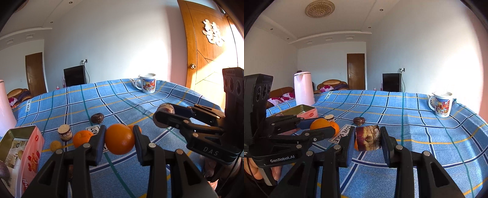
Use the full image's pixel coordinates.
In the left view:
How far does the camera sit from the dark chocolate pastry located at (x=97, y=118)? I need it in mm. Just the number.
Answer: 244
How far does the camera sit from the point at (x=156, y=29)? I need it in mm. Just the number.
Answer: 839
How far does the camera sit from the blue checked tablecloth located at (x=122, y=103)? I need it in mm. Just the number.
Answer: 369
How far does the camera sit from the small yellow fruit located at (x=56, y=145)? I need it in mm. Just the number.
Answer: 146
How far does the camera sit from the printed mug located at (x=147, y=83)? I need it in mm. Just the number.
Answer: 461
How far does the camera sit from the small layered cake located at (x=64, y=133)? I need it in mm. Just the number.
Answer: 176
